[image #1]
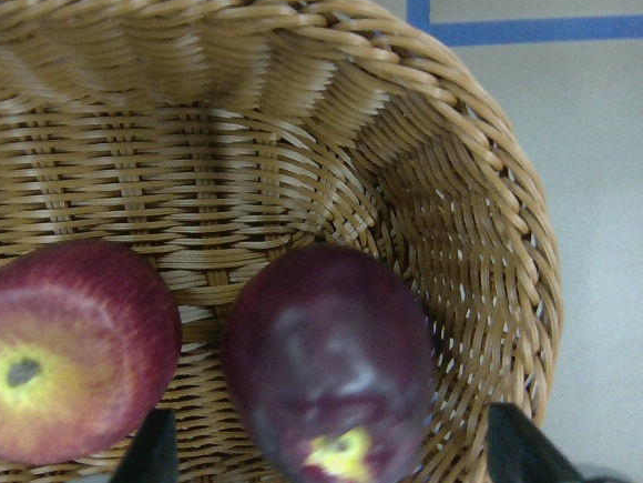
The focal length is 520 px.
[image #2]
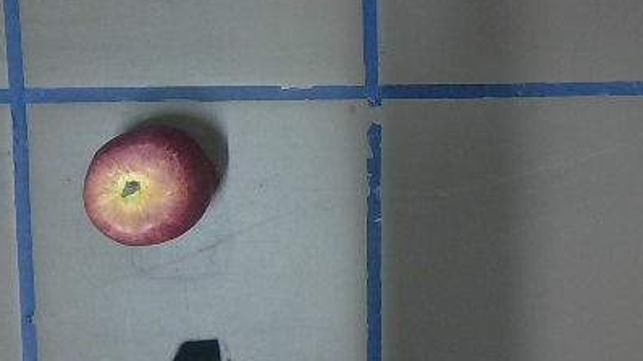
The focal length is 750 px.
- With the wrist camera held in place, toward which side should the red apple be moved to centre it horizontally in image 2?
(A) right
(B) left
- A
